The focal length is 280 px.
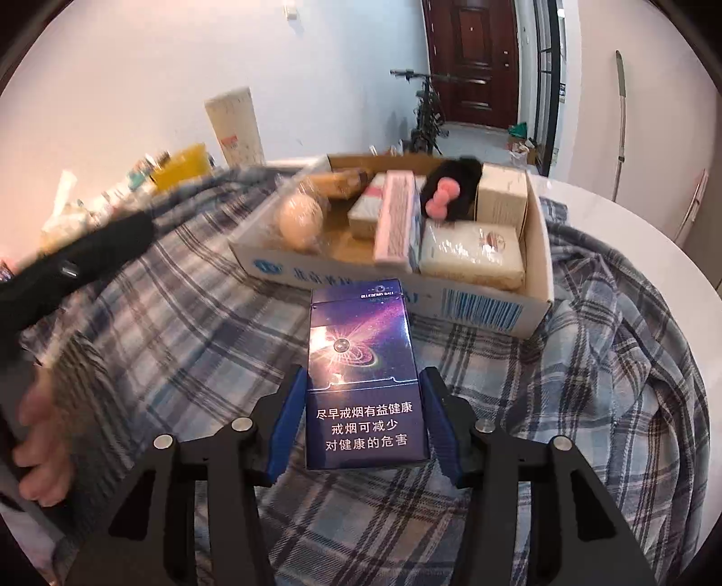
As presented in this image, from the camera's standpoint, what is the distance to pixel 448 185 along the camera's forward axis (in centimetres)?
19.4

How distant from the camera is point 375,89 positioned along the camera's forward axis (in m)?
1.60

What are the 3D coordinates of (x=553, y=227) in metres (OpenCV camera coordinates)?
(0.185, -0.071, 0.212)

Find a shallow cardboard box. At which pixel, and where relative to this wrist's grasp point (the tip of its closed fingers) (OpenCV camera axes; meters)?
[539, 253], offset (0.122, -0.069, 0.030)

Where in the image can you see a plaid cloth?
(609, 383)

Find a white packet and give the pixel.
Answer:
[472, 255]

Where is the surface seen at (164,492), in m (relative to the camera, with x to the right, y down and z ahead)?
(-0.048, 0.047, 0.043)

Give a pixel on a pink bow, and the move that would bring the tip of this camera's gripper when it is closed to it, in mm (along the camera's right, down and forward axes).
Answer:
[445,201], offset (64, -113, 68)

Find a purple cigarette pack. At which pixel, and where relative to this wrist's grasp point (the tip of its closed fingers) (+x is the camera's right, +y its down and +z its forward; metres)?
[361, 374], offset (0.000, -0.005, -0.015)

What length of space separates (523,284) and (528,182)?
116 millimetres

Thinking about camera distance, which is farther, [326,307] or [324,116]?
[324,116]

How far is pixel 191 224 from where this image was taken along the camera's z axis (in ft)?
0.98

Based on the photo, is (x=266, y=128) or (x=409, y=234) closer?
(x=409, y=234)

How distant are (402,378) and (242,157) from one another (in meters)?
0.46

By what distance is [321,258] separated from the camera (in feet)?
0.58

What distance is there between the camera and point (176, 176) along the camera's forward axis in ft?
1.21

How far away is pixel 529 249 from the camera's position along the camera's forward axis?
0.18 metres

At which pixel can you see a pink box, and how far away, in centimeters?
(395, 221), 16.3 centimeters

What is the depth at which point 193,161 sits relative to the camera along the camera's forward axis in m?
0.38

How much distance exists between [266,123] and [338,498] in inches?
46.53

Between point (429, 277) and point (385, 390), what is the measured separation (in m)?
0.07

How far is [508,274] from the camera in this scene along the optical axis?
0.556 feet

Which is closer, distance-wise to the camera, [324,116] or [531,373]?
[531,373]
